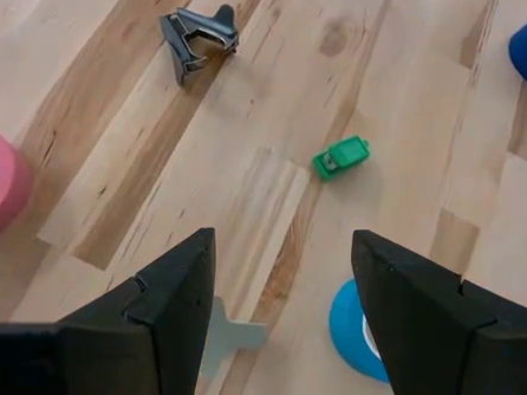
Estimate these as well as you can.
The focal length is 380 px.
- For alignment with the dark staple remover located at [181, 47], would you move the gripper left or right?
- left
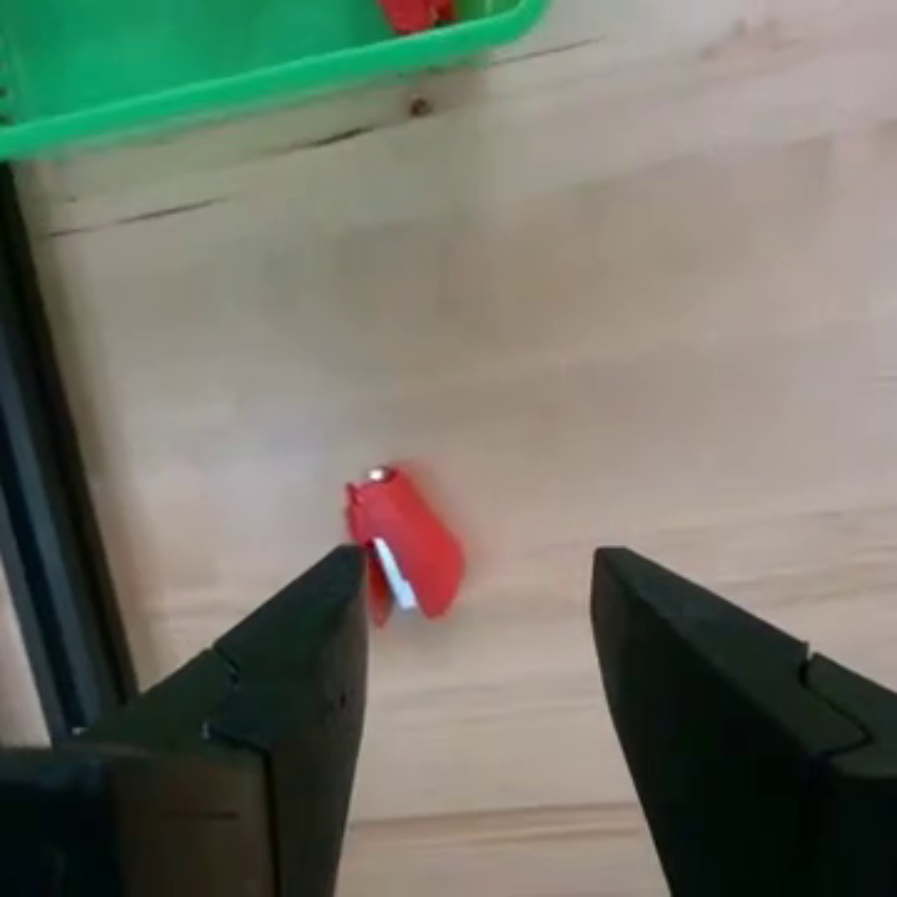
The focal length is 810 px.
- For alignment with the green basket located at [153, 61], would you move the gripper left or right?
- left
